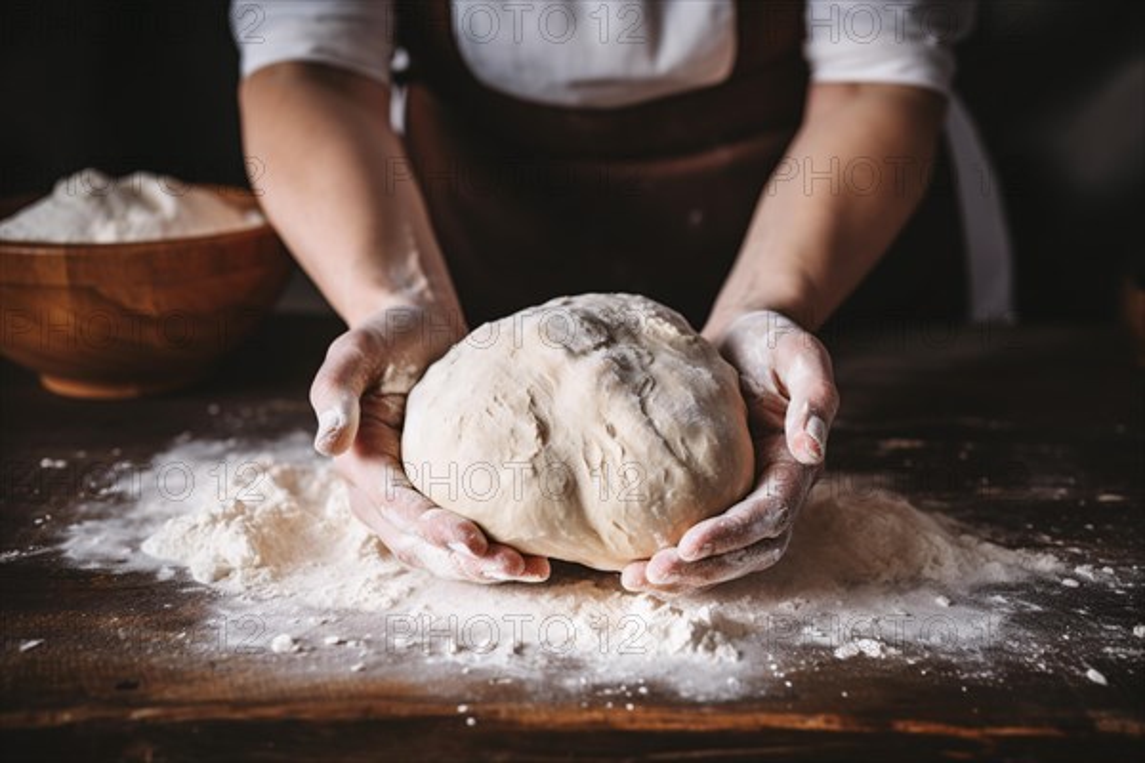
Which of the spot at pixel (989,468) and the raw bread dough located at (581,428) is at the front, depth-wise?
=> The raw bread dough located at (581,428) is the nearer one.
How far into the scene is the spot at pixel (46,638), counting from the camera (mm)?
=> It's roughly 875 millimeters from the lens.
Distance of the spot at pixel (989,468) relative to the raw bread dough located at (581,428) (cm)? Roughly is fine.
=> Somewhere around 34 centimeters.
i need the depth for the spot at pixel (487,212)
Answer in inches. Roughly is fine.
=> That's 54 inches.
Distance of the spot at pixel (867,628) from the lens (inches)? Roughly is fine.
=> I'd estimate 35 inches.
